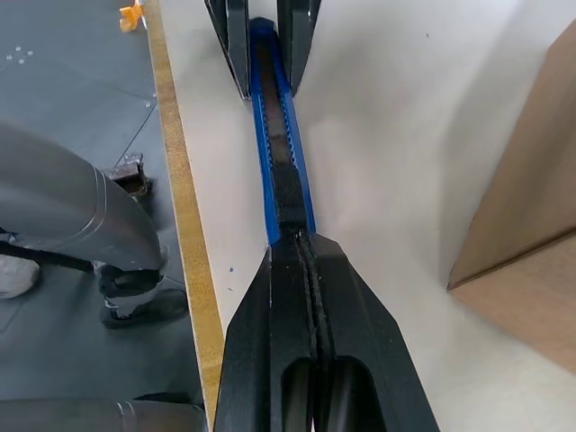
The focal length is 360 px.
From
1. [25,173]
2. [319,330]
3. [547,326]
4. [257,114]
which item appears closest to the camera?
[319,330]

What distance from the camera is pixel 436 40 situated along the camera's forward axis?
0.162 metres

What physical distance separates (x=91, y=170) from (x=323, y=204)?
32.0 centimetres

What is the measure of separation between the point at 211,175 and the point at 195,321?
51 mm

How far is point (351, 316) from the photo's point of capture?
0.208 feet

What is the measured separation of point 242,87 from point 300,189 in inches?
2.11

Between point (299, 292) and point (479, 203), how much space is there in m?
0.088

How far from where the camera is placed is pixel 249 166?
13.0cm

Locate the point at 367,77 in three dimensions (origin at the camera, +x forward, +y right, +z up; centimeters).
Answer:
(15.0, 3.6, 5.8)

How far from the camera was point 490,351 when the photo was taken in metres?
0.101

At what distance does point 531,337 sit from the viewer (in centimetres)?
9.8

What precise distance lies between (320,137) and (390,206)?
0.123 ft

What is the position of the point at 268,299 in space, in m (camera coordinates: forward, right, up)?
(0.066, -0.003, -0.016)

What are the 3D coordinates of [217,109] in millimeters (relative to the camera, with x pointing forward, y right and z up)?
(142, -26, 42)

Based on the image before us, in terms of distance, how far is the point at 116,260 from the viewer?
0.447 metres

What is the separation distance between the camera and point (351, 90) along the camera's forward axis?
14.6 centimetres

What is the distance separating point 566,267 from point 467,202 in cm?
5.5

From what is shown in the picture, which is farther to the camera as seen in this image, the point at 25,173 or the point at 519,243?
the point at 25,173

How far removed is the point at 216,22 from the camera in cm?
12.1

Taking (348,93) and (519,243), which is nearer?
(519,243)

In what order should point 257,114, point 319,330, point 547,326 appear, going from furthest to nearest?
point 257,114
point 547,326
point 319,330

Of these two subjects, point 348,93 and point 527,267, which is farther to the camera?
point 348,93

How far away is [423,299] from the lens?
10.7 cm
